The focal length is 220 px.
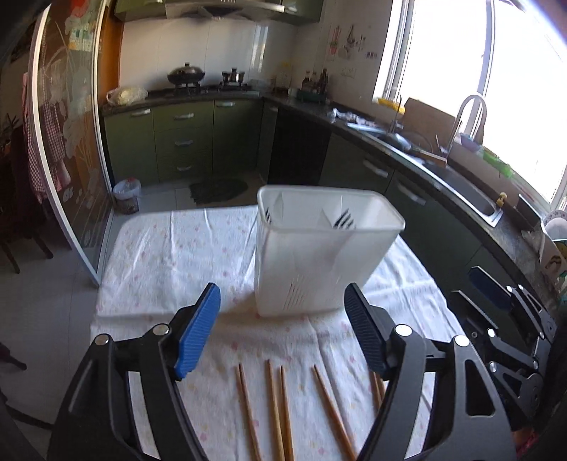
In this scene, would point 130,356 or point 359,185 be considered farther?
point 359,185

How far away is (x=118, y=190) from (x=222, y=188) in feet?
2.914

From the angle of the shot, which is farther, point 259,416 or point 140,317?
point 140,317

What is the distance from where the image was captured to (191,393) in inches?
6.92

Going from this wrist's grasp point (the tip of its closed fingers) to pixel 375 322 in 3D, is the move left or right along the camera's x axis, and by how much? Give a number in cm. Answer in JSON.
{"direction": "right", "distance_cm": 4.0}

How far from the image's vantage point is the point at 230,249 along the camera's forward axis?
1.154ft

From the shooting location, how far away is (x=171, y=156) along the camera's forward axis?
150.4 centimetres

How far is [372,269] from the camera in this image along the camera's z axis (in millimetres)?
232

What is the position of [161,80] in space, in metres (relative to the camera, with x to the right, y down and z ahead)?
(-1.093, -1.385, 1.402)

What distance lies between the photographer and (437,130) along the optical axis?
0.866 metres

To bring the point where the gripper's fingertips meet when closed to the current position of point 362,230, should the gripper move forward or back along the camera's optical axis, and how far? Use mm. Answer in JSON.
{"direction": "forward", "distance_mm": 49}

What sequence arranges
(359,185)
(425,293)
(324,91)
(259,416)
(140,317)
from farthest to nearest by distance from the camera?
(324,91), (359,185), (425,293), (140,317), (259,416)

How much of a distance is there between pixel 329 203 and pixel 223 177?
1.848 metres

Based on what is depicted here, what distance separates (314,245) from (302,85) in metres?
1.916

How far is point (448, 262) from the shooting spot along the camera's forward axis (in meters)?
0.539

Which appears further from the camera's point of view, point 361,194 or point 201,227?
point 201,227

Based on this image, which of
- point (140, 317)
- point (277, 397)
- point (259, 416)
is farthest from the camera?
point (140, 317)

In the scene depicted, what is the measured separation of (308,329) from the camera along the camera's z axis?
0.260 meters

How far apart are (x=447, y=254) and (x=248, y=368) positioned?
65.7cm

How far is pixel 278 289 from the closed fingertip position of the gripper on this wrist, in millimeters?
98

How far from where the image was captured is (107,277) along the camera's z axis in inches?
10.16

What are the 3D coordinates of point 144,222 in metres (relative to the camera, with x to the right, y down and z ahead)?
(-0.269, -0.019, 0.365)

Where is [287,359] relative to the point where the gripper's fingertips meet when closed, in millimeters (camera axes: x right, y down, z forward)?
(7, 117, 99)

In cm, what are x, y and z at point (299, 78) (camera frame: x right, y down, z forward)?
(17.7, -149.2, 172.8)

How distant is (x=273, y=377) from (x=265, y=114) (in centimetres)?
169.8

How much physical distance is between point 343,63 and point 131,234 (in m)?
1.863

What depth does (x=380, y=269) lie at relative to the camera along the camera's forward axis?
14.29 inches
